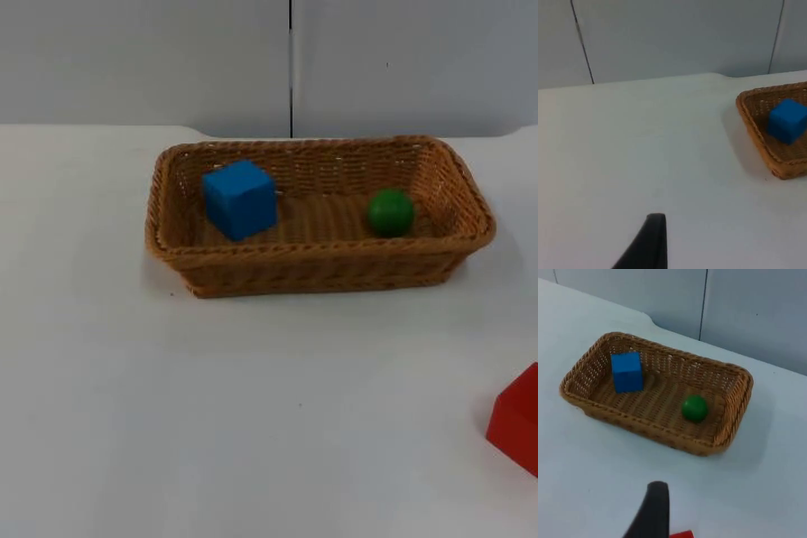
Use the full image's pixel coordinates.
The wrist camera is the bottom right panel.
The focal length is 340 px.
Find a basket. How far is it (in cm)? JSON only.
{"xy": [645, 423], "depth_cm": 50.5}
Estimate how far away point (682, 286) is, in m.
0.679
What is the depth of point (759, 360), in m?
0.717
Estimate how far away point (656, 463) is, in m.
0.540
